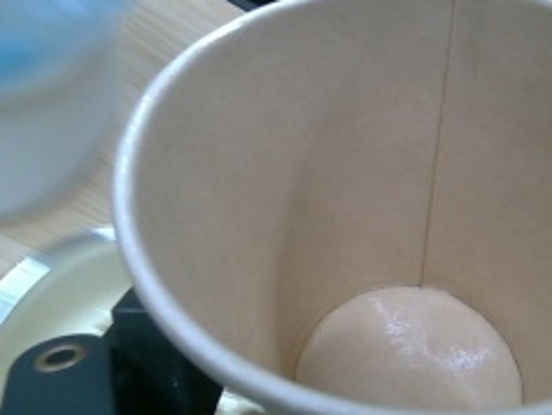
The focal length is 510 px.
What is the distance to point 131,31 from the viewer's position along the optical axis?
0.527 m

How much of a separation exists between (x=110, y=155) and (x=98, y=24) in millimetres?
138

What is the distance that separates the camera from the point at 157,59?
0.502 meters

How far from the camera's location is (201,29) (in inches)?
21.52

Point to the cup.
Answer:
(425, 162)

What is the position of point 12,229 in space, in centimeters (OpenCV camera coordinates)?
(-16.9, 1.5, 36.0)

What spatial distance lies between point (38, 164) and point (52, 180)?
21 millimetres

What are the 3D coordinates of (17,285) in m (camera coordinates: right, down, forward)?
(-0.088, 0.027, 0.191)

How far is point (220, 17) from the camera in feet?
1.861

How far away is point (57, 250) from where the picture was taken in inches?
7.91

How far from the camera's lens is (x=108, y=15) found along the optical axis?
295 millimetres

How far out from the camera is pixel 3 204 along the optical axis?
1.161ft

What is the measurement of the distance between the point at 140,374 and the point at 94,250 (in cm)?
14.0

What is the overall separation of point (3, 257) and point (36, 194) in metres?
0.045

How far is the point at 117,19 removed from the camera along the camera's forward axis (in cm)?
30.4

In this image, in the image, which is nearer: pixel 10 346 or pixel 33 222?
pixel 10 346
